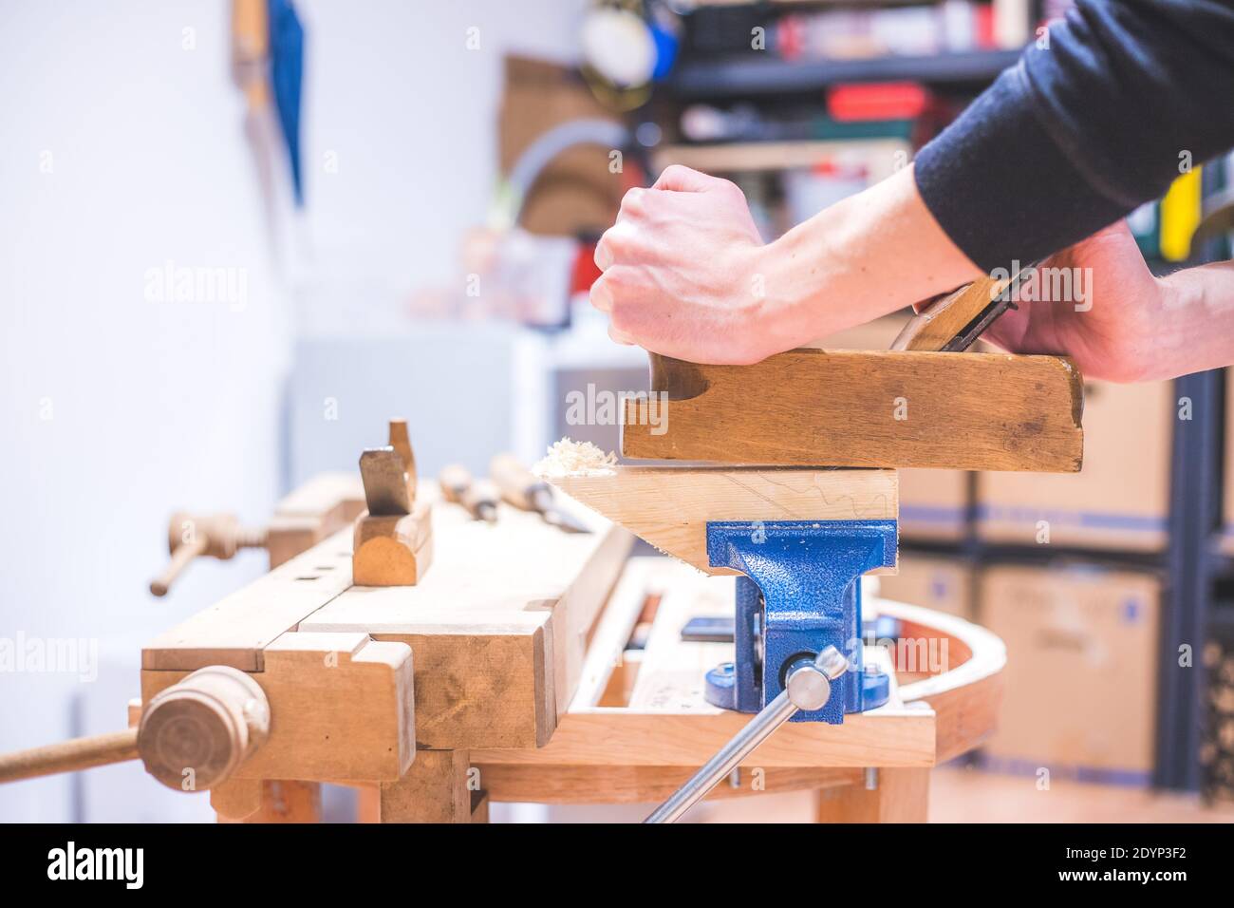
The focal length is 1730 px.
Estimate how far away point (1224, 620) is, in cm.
233.5
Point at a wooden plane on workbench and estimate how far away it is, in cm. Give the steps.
Position in the image: (874, 402)
Opposite edges: (626, 416), (1081, 394)
Apparent span = sqrt((1081 - 626)^2 + (416 - 394)^2) = 456 px
Real span: about 27.8 cm
Distance = focal length * real span / apparent span = 1730 * 27.8 / 456 = 105.5 cm
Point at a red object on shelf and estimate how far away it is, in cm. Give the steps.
Position in the image: (877, 102)
Opposite edges: (827, 104), (929, 99)
Apparent span = sqrt((929 - 827)^2 + (104 - 99)^2) = 102 px
Real span: about 15.8 cm
Distance = focal length * real span / apparent span = 1730 * 15.8 / 102 = 268.0 cm
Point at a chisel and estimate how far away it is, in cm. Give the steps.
Position in the image: (530, 492)
Opposite edges: (490, 461), (590, 531)
Apparent span = sqrt((590 - 490)^2 + (531 - 461)^2) = 122 px
Real span: about 10.0 cm
Distance = focal length * real span / apparent span = 1730 * 10.0 / 122 = 141.8 cm
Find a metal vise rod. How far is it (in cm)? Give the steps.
Position in the image: (759, 730)
Opposite edges: (645, 822), (843, 653)
Apparent span = sqrt((843 - 645)^2 + (822 - 653)^2) = 260 px
Real span: about 15.1 cm
Distance = focal length * real span / apparent span = 1730 * 15.1 / 260 = 100.5 cm
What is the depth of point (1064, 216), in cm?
96.3
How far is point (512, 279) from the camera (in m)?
2.344
